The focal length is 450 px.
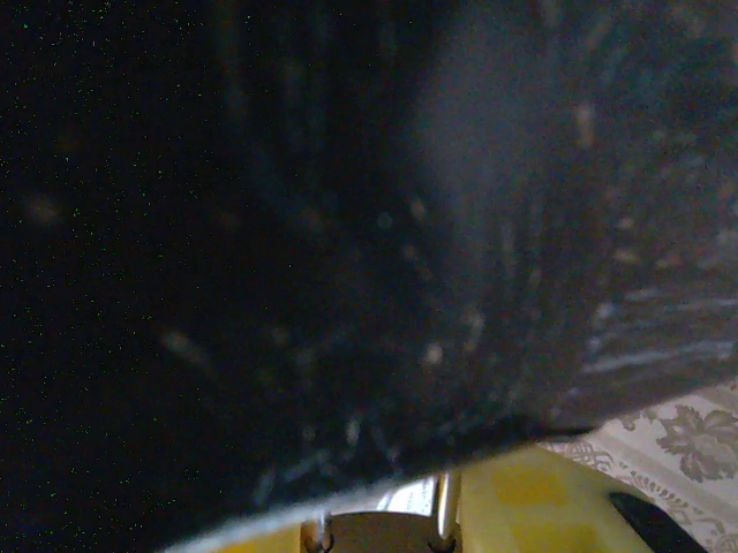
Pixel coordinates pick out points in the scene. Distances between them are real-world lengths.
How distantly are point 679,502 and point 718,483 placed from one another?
38 millimetres

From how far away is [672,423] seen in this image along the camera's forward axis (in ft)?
1.363

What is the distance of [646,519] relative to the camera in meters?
0.057

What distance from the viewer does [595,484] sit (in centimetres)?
6.4

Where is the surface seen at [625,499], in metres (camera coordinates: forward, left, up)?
(0.061, -0.034, -0.030)

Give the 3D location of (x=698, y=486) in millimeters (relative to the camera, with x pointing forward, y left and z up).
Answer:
(399, -292, -188)

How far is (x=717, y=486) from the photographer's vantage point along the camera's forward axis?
0.392 meters

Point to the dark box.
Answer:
(288,230)

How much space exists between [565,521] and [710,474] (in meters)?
0.457

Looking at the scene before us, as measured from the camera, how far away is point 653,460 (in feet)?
1.382

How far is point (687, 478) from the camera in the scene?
1.327 feet

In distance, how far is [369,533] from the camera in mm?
78

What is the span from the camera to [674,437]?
0.414 m
